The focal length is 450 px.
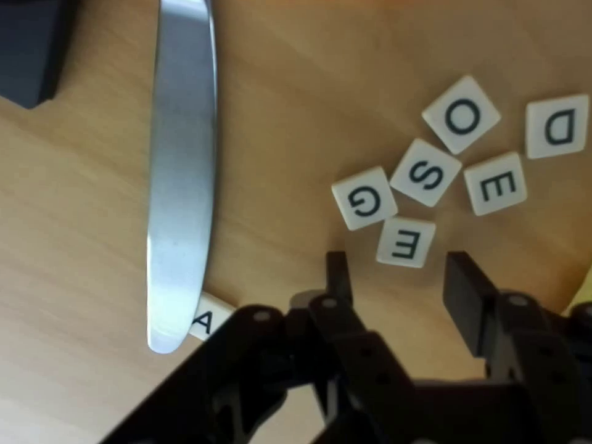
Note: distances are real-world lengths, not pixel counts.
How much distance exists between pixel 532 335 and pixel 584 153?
0.082 metres

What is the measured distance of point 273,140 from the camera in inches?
5.88

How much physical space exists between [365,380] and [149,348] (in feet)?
0.423

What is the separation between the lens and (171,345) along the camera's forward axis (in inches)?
7.25

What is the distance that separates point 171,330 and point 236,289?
0.031 metres

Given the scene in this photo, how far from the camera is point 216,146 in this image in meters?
0.149

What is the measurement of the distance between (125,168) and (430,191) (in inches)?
4.09

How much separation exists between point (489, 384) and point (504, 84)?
0.093 meters

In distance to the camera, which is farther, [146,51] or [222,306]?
[222,306]

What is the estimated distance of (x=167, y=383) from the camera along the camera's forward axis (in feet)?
0.312

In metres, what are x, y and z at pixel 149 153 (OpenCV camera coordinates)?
(-0.048, -0.023, 0.152)

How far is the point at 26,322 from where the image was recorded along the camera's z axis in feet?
0.610

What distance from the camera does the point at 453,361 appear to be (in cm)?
19.0

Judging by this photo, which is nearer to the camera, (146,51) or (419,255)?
(146,51)

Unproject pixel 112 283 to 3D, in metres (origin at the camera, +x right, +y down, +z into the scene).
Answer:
(-0.070, 0.024, 0.177)

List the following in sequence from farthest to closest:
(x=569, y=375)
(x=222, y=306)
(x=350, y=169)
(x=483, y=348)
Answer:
(x=222, y=306)
(x=350, y=169)
(x=483, y=348)
(x=569, y=375)

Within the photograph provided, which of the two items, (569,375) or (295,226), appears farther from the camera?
(295,226)

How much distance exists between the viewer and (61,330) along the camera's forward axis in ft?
0.614

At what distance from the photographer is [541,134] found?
0.144 m

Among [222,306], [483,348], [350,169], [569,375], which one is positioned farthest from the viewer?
[222,306]

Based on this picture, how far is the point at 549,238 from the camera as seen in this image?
0.163 metres

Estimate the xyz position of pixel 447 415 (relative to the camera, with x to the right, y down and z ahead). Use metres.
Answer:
(0.029, 0.036, 0.084)

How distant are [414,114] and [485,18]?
0.110 feet
